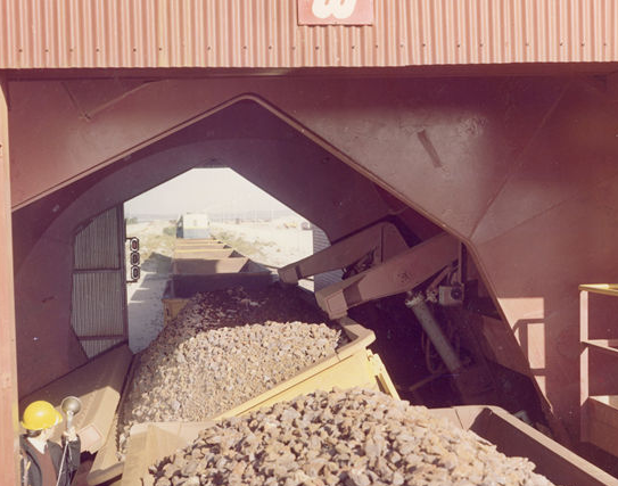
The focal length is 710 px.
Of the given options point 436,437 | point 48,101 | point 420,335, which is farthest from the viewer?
point 420,335

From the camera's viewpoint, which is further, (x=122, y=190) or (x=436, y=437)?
(x=122, y=190)

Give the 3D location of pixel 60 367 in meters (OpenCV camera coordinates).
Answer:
(-3.51, 1.76, 10.04)

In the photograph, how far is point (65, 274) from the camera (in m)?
10.2

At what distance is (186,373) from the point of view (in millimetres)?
6744

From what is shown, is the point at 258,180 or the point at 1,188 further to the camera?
the point at 258,180

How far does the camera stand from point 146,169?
9405mm

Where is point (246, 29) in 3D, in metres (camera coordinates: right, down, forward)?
(-0.41, -1.42, 4.74)

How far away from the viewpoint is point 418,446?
3.53 m

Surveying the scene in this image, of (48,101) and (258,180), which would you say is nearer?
(48,101)

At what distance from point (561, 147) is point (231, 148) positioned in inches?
192

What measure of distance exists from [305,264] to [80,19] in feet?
18.7

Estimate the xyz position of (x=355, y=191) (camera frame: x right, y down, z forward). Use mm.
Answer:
(630, -688, 9497)

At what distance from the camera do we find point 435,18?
4.80 m

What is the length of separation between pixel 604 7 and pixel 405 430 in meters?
3.24

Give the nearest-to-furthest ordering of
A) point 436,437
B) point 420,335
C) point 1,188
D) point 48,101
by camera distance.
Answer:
point 436,437, point 1,188, point 48,101, point 420,335

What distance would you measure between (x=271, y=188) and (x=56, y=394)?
3882 millimetres

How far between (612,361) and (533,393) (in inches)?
55.7

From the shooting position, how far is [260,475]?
143 inches

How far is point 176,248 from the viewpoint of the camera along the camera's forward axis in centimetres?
2078

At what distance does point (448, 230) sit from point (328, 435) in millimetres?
2620

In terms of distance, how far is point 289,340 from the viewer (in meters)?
6.71

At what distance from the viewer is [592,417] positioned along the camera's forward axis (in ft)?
18.7
